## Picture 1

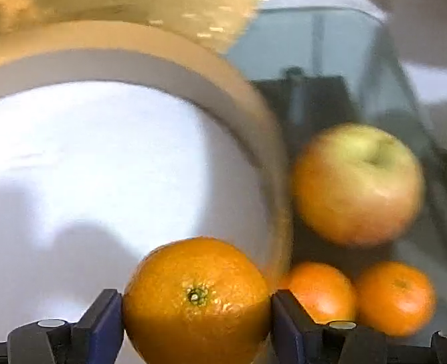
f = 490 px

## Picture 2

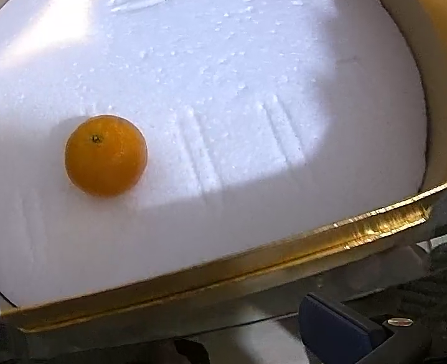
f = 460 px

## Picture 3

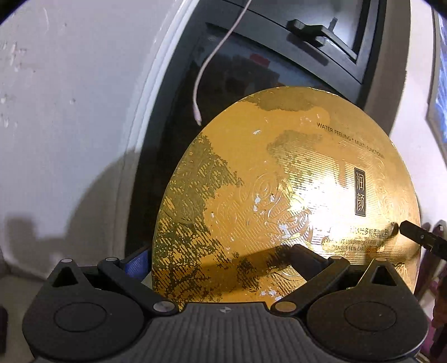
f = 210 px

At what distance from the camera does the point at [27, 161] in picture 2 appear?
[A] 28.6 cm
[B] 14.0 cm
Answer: [A]
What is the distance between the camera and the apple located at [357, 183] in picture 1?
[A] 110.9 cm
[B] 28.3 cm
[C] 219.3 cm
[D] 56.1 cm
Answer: [B]
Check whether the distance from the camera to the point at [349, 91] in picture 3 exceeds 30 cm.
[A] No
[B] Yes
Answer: [B]
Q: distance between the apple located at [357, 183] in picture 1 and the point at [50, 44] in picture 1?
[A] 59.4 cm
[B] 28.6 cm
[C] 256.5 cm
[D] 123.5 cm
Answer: [B]
